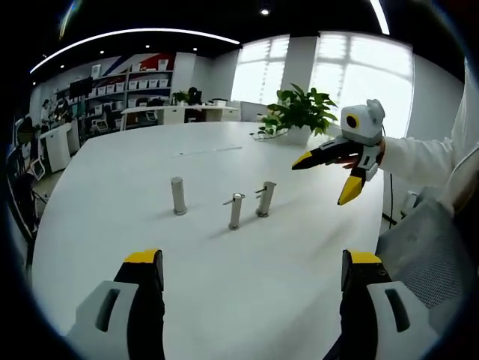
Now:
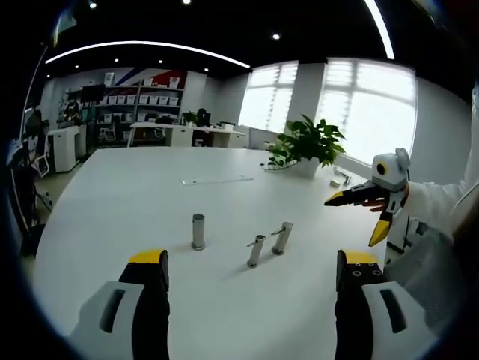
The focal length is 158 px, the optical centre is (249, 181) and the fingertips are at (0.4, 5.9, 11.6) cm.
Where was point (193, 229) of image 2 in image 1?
[173, 195]
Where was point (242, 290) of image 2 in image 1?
[222, 252]
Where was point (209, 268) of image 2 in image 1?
[189, 232]
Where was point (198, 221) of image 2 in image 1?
[177, 185]
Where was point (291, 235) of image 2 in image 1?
[274, 196]
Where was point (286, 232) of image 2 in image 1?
[268, 191]
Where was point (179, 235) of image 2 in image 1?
[163, 204]
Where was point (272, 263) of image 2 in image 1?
[256, 225]
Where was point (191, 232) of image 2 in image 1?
[175, 199]
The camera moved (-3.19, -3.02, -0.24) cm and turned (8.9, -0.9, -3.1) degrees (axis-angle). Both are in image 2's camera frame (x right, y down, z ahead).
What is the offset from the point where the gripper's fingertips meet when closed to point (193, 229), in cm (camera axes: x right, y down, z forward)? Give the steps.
Match in image 1: (173, 195)
Lens distortion: too large to triangulate
Depth ≈ 24.3 cm
Right of the camera ≈ -9.3 cm
Down from the camera ≈ 8.0 cm
Offset = (right, down, depth) − fingertips = (-9.3, 8.0, 24.3) − (0.4, 5.9, 11.6) = (-9.7, 2.1, 12.7) cm
Would closing now pinch that exact spot? no
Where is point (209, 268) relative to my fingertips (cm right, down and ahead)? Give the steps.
Match in image 1: (189, 232)
Lens distortion: large, but it mostly cancels out here
Corrected for the turn = (189, 232) rotated by (-8.9, 0.9, 3.1) degrees = (185, 257)
Parallax in x = 185 − 209 = -24 px
Pixels from centre = 185 − 249 = -64 px
Depth = (focal length × move right − pixels from centre × move ahead) / parallax = (158 × (-3.19) − (-64) × (-0.24)) / (-24) = (-504.02 − 15.36) / (-24) = -519.38 / (-24) = 21.6 cm
Right of the camera ≈ -6.4 cm
Down from the camera ≈ 13.7 cm
Offset = (right, down, depth) − fingertips = (-6.4, 13.7, 21.6) − (0.4, 5.9, 11.6) = (-6.8, 7.8, 10.0) cm
Would closing now pinch that exact spot? no
